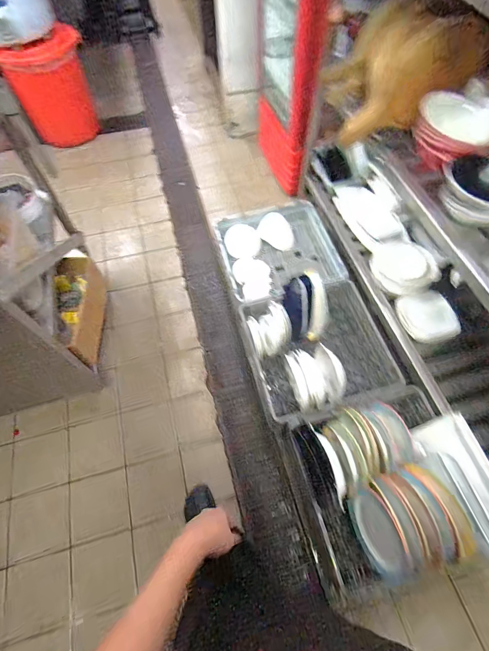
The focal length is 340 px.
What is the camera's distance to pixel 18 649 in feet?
3.448

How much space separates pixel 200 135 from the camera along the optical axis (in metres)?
2.118

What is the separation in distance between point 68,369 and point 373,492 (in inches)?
38.22

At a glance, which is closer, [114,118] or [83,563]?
[83,563]

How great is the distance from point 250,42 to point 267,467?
6.428 ft

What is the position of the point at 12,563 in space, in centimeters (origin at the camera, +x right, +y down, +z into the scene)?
(-75.4, 77.5, 109.1)

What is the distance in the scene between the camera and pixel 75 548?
1.100 m

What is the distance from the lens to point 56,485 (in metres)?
1.165

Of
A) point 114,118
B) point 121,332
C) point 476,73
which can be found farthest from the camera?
point 114,118

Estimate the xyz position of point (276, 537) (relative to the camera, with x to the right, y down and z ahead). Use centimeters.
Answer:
(10.6, 69.8, 110.6)

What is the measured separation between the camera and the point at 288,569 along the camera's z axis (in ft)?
3.473

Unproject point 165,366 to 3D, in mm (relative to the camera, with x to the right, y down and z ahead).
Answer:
(-327, 173, 1395)

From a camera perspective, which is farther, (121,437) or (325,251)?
(325,251)

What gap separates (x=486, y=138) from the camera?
3.052 ft

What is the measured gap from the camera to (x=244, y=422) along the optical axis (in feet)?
4.258

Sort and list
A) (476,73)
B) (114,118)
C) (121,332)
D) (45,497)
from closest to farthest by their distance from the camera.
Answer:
(476,73), (45,497), (121,332), (114,118)

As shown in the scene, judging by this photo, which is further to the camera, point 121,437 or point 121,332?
point 121,332

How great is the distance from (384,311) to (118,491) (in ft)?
3.871

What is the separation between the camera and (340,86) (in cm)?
125.1

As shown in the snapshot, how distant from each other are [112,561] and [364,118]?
65.25 inches

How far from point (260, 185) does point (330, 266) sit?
678 millimetres

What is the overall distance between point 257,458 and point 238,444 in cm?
8.7

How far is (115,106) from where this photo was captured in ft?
7.264
